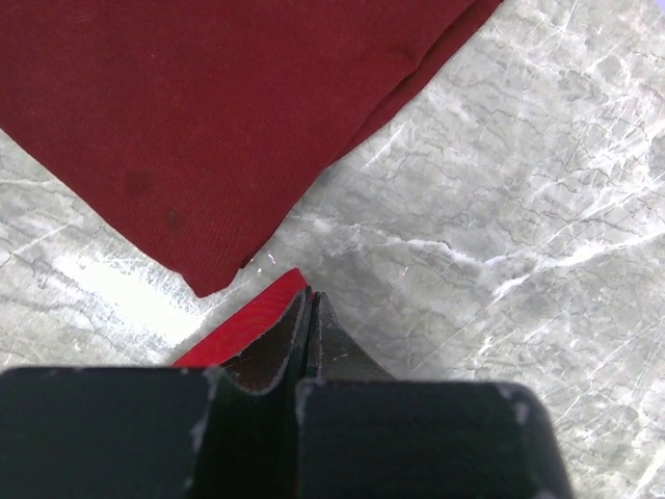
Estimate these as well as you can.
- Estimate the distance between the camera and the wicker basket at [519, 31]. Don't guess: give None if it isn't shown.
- None
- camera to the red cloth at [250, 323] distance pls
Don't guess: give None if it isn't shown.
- ~190 mm.
